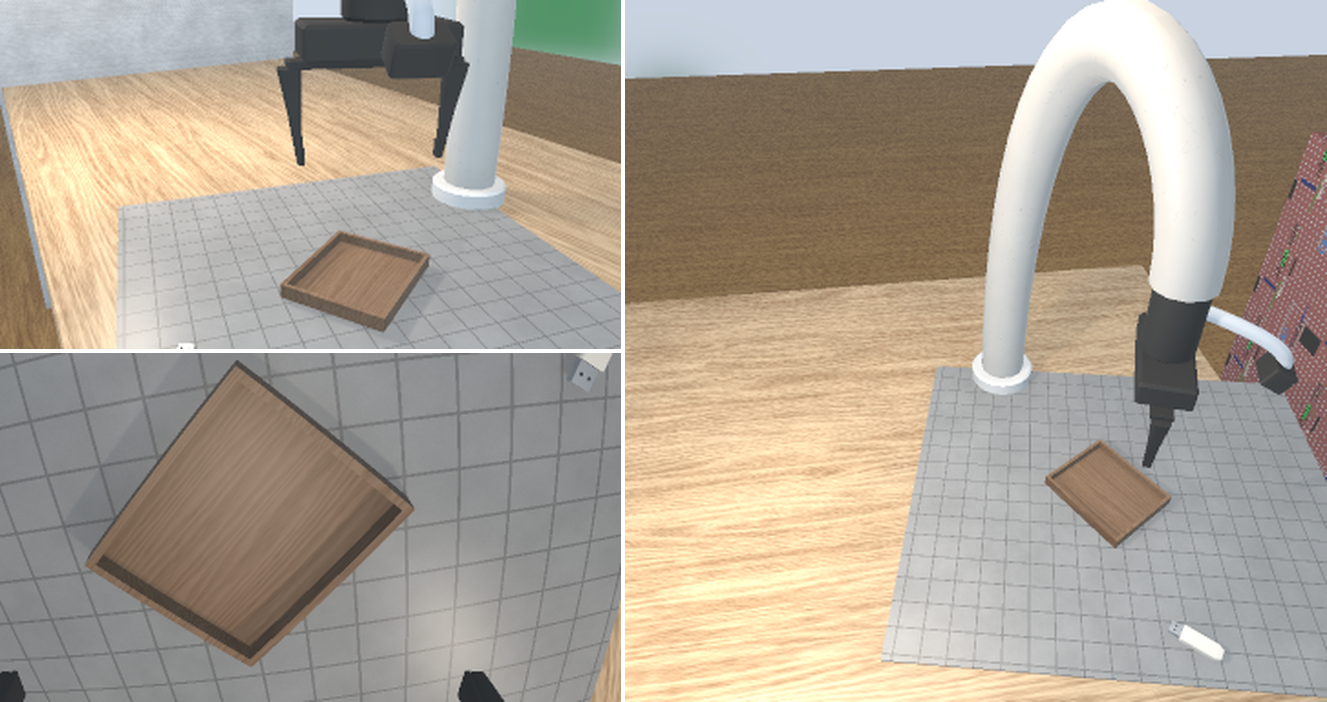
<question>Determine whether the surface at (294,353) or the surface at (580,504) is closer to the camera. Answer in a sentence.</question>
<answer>Depth-wise, of the surface at (294,353) and the surface at (580,504), the nearer is the surface at (294,353).</answer>
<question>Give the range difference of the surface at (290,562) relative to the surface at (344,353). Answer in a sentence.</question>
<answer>The extra depth of the surface at (290,562) over the surface at (344,353) is 0.041 m.</answer>
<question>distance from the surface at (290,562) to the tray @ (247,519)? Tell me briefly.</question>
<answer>The surface at (290,562) and the tray @ (247,519) are 0.031 m apart.</answer>
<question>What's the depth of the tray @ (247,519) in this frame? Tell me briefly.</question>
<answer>The camera is separated from the tray @ (247,519) by 0.243 m.</answer>
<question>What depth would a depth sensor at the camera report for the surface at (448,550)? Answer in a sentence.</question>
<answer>The image puts the surface at (448,550) at a depth of 0.266 m.</answer>
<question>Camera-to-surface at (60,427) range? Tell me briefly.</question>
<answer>The surface at (60,427) is at a depth of 0.216 m.</answer>
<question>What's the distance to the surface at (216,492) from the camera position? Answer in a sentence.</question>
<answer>Measured from the camera, the surface at (216,492) is 0.235 m away.</answer>
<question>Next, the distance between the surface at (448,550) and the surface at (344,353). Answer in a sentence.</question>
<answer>A string stretched from the surface at (448,550) to the surface at (344,353) would measure 0.111 m.</answer>
